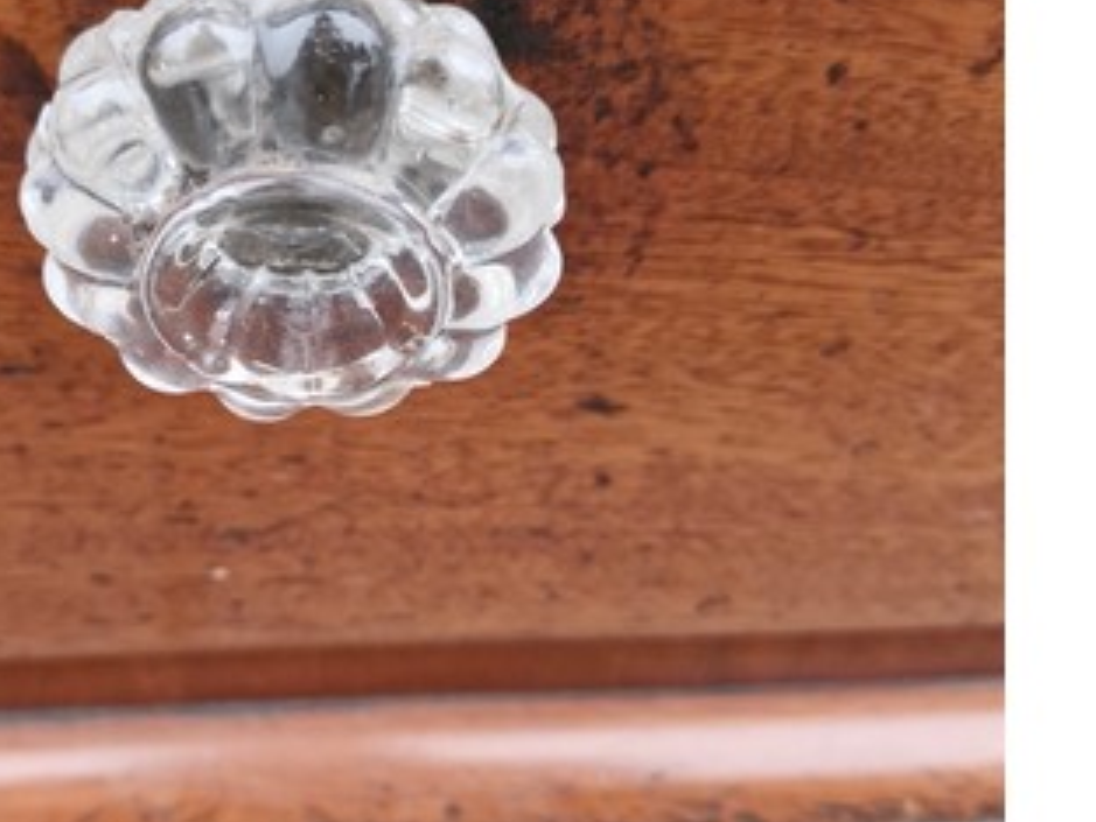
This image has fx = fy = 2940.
viewer distance to the glass knob center dome located at 295,187 (centimetres):
26.9
